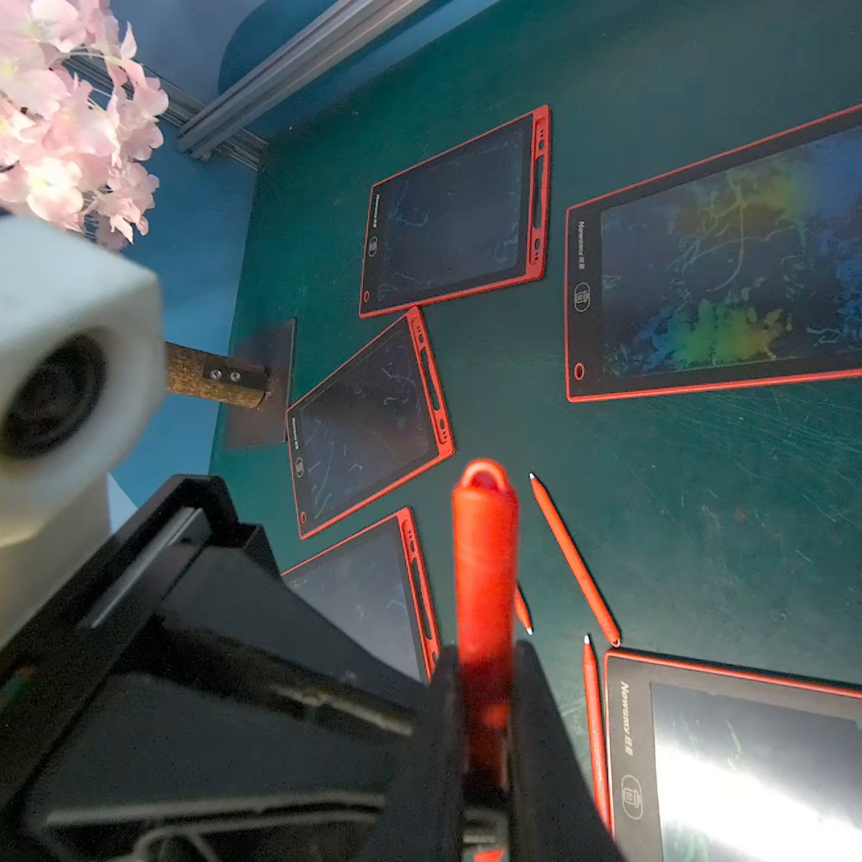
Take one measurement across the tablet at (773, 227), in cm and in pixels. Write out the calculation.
Real size ≈ 14.4 cm
Endpoints: (764, 140), (789, 381)
Size in the image = √((789 - 764)² + (381 - 140)²) = 242 px
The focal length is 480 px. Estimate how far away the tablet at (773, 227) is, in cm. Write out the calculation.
Depth = focal length × real size / size in the image = 480 × 14.4 / 242 = 28.6 cm
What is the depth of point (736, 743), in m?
0.26
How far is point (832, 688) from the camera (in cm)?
24.0
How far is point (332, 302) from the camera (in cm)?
55.5
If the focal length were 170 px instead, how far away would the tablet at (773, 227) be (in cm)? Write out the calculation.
Depth = focal length × real size / size in the image = 170 × 14.4 / 242 = 10.1 cm
